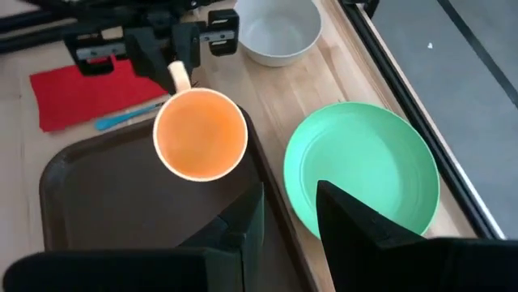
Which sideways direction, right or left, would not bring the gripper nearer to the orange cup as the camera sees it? Right.
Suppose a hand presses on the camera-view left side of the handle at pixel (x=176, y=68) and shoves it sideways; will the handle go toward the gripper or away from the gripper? Toward the gripper.
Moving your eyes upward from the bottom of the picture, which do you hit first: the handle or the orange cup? The orange cup.
